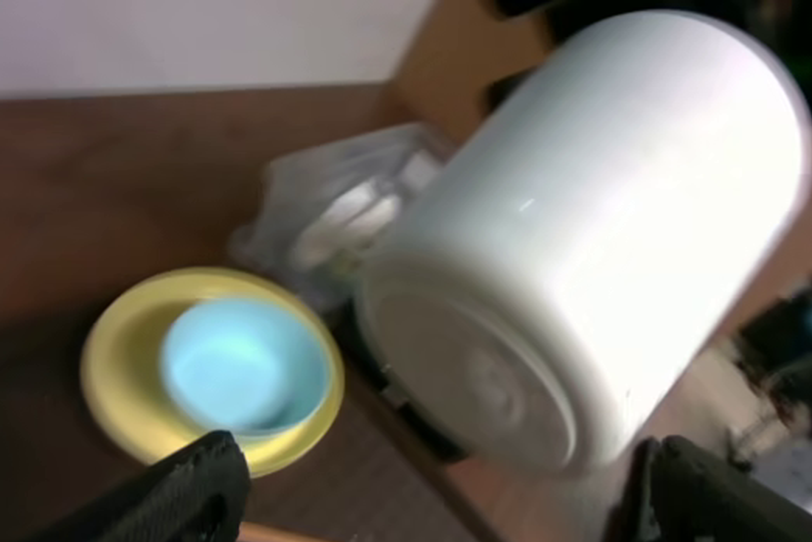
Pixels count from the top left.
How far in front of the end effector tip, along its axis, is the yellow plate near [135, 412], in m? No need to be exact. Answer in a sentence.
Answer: Only counting the approach direction, the yellow plate near [135, 412] is forward of the fingertip plane by 0.20 m.
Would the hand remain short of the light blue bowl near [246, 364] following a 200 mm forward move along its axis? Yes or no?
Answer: yes
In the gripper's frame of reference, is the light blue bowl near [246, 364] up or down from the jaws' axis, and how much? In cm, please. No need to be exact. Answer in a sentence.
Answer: The up/down move of the end effector in its own frame that lines it up with the light blue bowl near [246, 364] is 17 cm down.
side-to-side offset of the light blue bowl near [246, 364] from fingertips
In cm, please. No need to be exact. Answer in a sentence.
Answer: I need to move sideways to line up with the light blue bowl near [246, 364], and the move is 17 cm left.
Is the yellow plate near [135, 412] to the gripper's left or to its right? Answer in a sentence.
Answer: Compared with the jaws, the yellow plate near [135, 412] is off to the left.
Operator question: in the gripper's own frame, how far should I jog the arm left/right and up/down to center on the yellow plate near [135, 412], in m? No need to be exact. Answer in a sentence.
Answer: The sideways and vertical offset from the gripper's axis to the yellow plate near [135, 412] is 0.21 m left and 0.16 m down.
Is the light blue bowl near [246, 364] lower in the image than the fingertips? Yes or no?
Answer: No.
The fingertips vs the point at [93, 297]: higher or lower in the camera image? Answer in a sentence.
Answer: In the camera image, the fingertips appear lower than the point at [93, 297].
